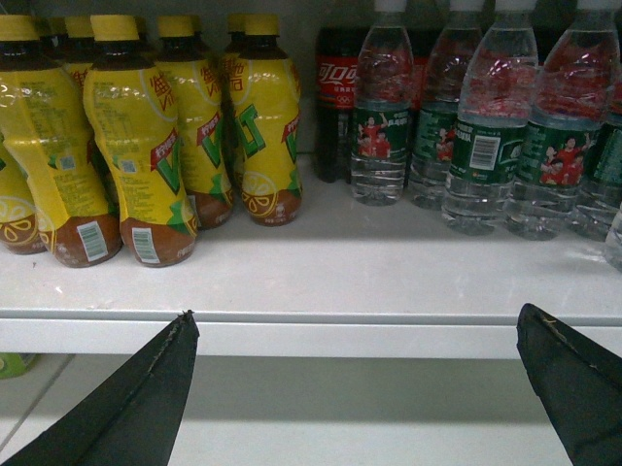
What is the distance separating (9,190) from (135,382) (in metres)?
0.38

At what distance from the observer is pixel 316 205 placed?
480 millimetres

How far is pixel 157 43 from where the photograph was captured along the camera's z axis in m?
0.34

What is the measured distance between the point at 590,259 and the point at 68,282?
48.6 centimetres

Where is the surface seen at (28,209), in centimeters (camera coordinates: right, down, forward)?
(-26.9, -3.1, 36.0)

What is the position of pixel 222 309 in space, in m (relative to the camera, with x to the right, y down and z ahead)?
(-0.078, 0.054, 0.315)

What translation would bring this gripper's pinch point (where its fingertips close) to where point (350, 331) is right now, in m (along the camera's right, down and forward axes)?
(0.016, 0.047, 0.206)

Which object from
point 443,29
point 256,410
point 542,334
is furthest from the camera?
point 256,410

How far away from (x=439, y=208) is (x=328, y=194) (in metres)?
0.14

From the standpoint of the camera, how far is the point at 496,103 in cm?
34.8

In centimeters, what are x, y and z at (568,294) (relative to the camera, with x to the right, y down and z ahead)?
(21.3, 4.5, 33.2)

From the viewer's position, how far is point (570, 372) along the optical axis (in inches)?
3.24

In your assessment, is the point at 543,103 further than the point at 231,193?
No

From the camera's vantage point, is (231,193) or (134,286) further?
(231,193)

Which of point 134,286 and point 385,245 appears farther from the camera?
point 385,245

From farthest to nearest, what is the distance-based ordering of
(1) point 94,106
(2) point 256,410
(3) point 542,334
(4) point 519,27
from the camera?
(2) point 256,410 → (4) point 519,27 → (1) point 94,106 → (3) point 542,334

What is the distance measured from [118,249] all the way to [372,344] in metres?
0.26

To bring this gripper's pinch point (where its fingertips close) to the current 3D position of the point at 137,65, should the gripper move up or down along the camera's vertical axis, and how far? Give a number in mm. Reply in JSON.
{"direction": "up", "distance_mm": 154}

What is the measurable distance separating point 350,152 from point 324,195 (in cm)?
6.4

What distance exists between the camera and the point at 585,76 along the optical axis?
12.84 inches

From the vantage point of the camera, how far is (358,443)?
0.48 meters

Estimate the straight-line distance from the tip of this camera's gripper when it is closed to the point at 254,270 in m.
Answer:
0.27

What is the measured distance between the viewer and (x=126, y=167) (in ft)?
1.01

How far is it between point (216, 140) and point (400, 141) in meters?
0.20

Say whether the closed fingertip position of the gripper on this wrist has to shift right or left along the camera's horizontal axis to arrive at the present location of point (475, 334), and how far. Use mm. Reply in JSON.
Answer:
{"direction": "right", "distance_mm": 115}

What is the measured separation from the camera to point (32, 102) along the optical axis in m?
0.29

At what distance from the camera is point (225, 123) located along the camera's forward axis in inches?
15.92
